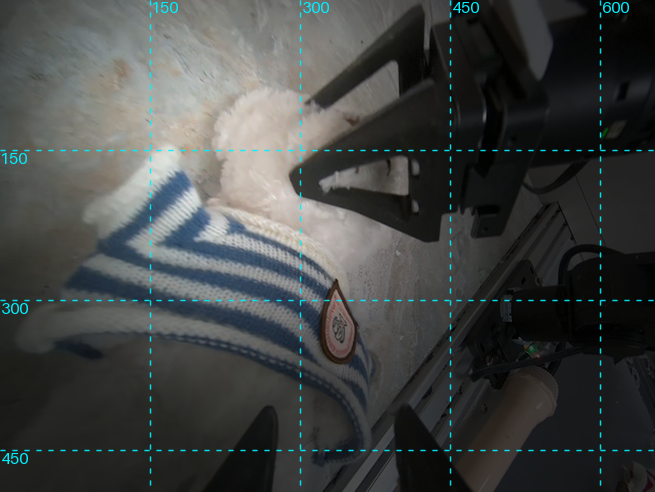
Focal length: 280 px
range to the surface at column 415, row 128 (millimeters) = 103
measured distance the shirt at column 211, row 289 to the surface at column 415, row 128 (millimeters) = 99
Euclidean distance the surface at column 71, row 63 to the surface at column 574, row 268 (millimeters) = 455
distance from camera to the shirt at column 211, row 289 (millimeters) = 112
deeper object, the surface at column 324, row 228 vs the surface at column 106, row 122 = surface at column 106, row 122
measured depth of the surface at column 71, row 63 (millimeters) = 190
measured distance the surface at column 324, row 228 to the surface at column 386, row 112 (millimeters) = 66
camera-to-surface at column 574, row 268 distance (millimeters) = 280
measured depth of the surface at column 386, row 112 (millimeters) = 113
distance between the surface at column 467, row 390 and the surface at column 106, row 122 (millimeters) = 394
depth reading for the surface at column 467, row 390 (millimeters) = 295
